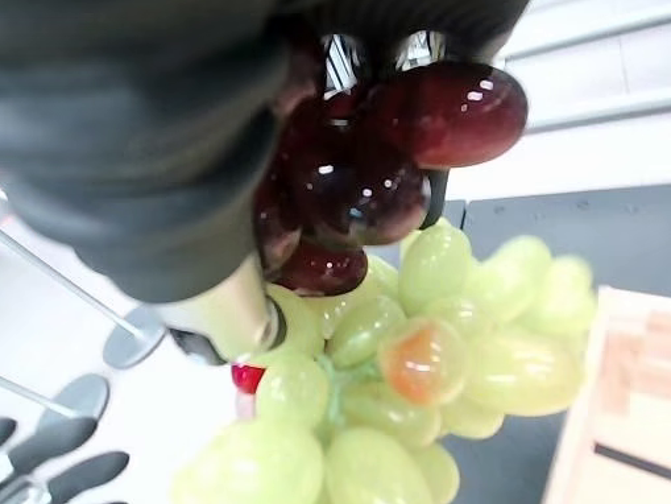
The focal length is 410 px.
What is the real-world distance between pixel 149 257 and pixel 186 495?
7.0 centimetres

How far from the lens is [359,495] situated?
9.3 cm

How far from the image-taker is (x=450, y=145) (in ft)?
0.28

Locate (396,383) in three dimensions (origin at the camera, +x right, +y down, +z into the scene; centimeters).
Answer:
(1.6, 3.5, 10.9)

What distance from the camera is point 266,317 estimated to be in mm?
93

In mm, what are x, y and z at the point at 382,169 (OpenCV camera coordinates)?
(10, -17, 85)

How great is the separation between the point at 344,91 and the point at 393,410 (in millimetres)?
82

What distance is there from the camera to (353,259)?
0.371 feet

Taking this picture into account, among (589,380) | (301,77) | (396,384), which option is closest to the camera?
(301,77)

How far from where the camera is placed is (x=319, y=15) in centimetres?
7.1

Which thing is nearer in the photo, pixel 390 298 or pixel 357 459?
pixel 357 459

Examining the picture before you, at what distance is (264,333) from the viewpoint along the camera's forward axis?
0.310ft

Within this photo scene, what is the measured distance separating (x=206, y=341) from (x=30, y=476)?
169 mm

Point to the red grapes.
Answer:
[363,153]

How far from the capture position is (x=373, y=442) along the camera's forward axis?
0.334ft

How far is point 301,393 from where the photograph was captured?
0.348 ft

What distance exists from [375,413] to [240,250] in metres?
0.07
